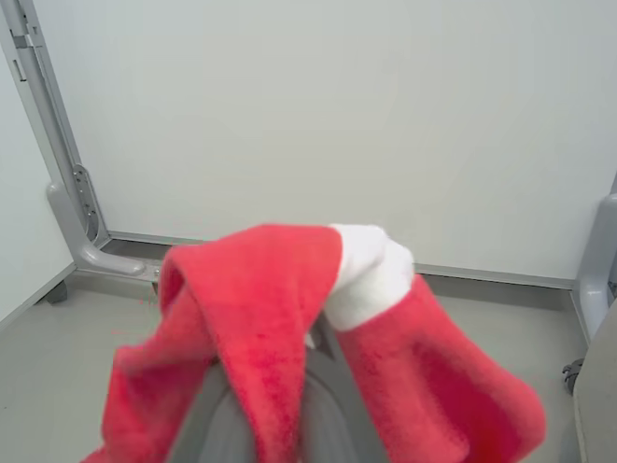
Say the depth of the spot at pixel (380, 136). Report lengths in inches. 29.5 inches.
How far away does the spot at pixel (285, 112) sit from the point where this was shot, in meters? 0.766 meters.
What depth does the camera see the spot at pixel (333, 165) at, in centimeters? 79.1 centimeters.
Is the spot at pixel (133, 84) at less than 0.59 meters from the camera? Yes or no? No.
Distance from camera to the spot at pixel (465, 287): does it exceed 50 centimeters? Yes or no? Yes.
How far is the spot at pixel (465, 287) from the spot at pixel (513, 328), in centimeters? 12.7 centimeters.
